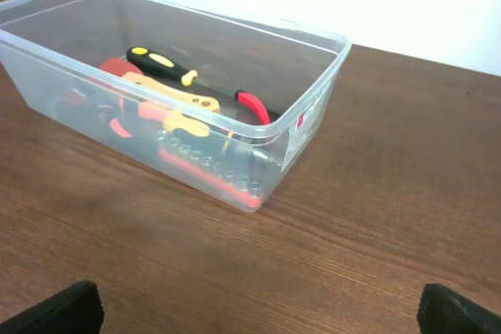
<question>Is the yellow-black handle at (153, 63) less than 0.74 m away from the gripper tips or not?</question>
<answer>yes</answer>
<question>how much left or right till im lined up with the container at (255, 53)
Tell me briefly.</question>
<answer>0.008 m to the left.</answer>
<question>How far should the end effector advance along its axis to be level with the container at (255, 53)? Tell me briefly.</question>
<answer>0.329 m in the pointing direction.</answer>
<question>Self-check: in my camera frame, up or down to aim at the container at (255, 53)? Tell me briefly.</question>
<answer>Direction: up.</answer>
